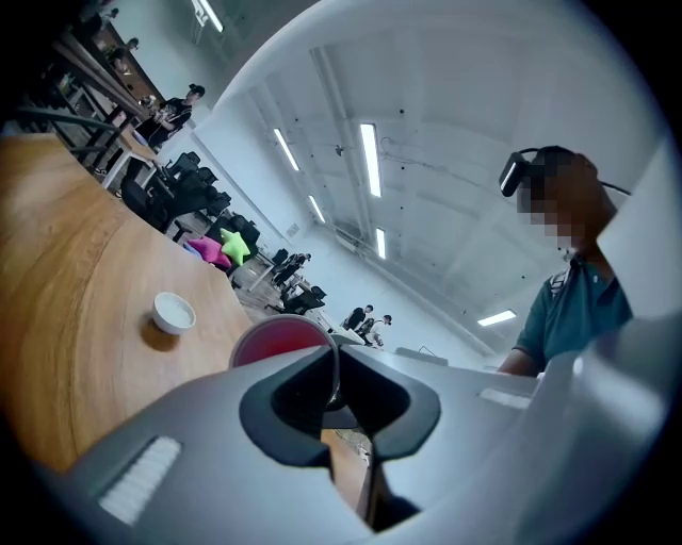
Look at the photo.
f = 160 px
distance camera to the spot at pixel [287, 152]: 11 feet
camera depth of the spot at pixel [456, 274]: 13 feet
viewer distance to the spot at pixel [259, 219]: 18 feet
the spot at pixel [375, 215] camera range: 15 feet
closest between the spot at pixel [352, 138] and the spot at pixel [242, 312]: the spot at pixel [242, 312]
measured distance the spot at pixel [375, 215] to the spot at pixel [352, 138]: 7 feet
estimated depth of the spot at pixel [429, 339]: 14 feet
